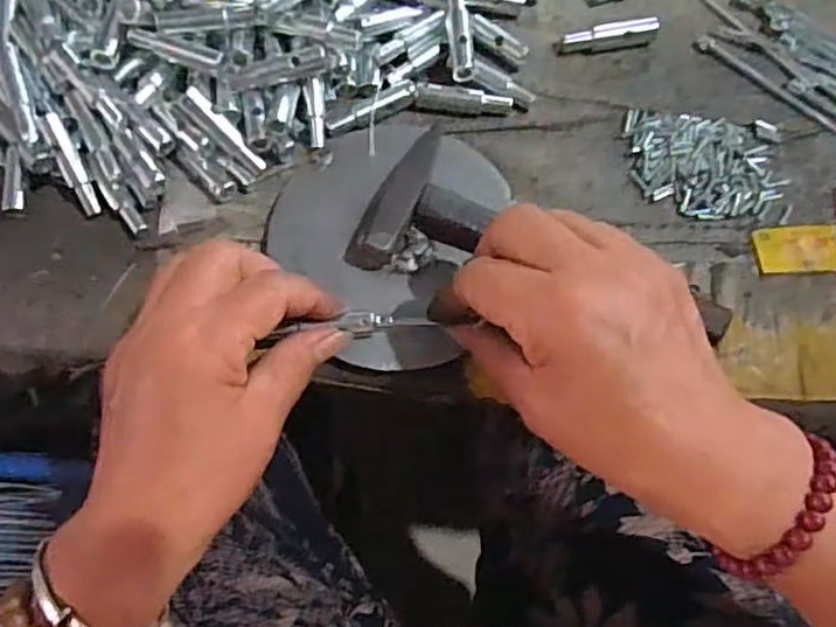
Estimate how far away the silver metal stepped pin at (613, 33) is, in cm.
37.5
